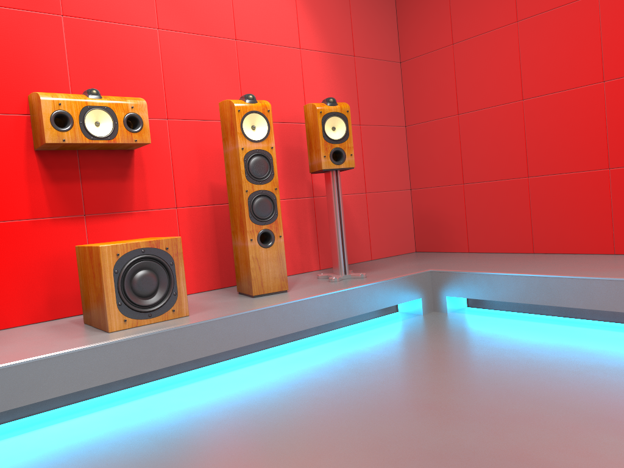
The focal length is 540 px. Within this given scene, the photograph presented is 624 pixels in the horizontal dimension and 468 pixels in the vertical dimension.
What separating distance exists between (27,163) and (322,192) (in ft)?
6.00

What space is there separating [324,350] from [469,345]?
672mm

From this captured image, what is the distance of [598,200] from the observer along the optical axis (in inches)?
126

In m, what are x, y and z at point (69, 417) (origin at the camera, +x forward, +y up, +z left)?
(1.99, -0.67, 0.89)

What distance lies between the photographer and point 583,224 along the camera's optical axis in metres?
3.28

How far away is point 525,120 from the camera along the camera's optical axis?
11.5 feet

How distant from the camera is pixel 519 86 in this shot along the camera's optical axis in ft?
11.5

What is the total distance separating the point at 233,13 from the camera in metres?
3.31

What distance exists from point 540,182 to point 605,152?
1.40 ft

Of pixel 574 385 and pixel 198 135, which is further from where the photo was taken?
pixel 198 135

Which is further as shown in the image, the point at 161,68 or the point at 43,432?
the point at 161,68

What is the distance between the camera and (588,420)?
1.57 m

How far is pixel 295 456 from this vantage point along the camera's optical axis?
4.95 ft

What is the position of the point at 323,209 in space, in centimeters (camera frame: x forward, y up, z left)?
(373, 17, -8)

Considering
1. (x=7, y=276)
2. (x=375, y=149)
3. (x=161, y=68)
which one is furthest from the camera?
(x=375, y=149)

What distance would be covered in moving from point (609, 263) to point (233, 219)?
78.8 inches

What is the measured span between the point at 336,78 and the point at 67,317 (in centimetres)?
235

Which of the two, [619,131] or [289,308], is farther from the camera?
[619,131]

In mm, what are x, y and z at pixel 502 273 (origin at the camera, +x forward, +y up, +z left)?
(2838, -206, -1000)

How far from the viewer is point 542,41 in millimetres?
3354

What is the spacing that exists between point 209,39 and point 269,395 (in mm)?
2162

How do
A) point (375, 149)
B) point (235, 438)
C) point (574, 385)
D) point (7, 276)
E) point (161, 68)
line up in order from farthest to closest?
point (375, 149) → point (161, 68) → point (7, 276) → point (574, 385) → point (235, 438)

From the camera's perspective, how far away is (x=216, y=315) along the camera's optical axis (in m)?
2.38
